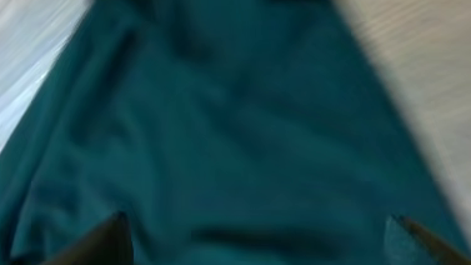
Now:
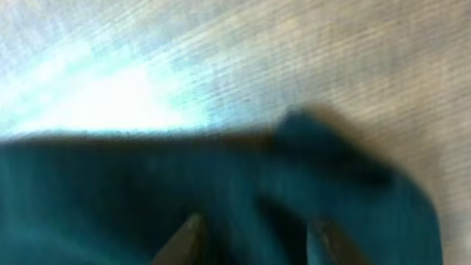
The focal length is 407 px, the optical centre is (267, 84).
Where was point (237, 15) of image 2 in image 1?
out of view
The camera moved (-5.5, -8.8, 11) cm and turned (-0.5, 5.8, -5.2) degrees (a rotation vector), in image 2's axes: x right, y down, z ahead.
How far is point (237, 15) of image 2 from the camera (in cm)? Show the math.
In image 1: out of view, so can't triangulate
Estimated depth: about 15.3 cm
